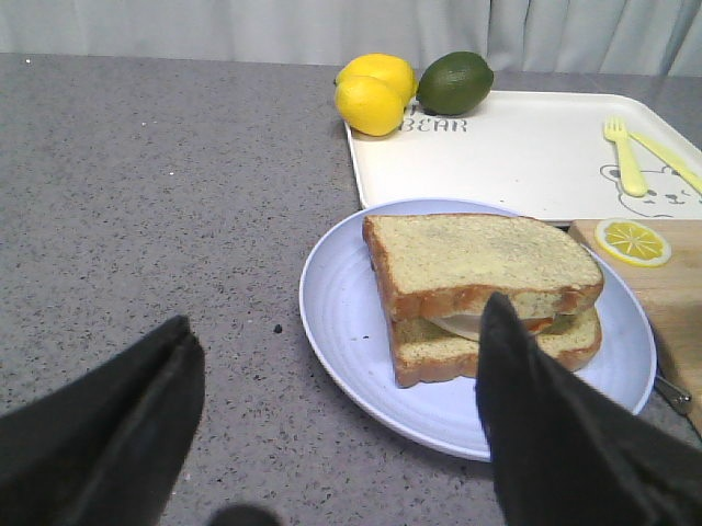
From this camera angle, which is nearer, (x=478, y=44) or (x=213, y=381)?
(x=213, y=381)

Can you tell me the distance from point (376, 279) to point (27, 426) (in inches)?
11.83

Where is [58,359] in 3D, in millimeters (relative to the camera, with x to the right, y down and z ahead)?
(-176, 73, 326)

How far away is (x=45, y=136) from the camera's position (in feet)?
1.736

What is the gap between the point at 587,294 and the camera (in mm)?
319

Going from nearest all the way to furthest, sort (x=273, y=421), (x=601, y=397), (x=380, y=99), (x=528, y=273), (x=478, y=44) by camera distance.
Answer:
(x=601, y=397), (x=273, y=421), (x=528, y=273), (x=380, y=99), (x=478, y=44)

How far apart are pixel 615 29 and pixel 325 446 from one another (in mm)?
717

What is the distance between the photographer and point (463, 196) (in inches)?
19.63

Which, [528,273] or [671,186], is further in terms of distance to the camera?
[671,186]

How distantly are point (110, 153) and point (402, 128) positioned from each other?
29.8 centimetres

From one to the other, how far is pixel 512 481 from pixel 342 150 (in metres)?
0.476

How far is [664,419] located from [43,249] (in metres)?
0.436

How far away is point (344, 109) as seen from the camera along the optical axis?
0.545 meters

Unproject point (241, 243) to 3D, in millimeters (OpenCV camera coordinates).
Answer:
(-87, 4, 424)

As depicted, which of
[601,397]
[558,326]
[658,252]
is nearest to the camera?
[601,397]

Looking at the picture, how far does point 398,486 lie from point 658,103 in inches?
25.46

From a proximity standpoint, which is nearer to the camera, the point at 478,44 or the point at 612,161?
the point at 612,161

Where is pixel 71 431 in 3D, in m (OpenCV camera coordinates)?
(-0.036, 0.025, 0.069)

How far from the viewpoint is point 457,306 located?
1.009 feet

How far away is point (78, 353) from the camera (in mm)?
331

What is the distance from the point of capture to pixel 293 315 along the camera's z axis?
1.212ft

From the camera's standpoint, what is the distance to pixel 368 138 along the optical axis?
571mm

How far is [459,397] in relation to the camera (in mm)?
326
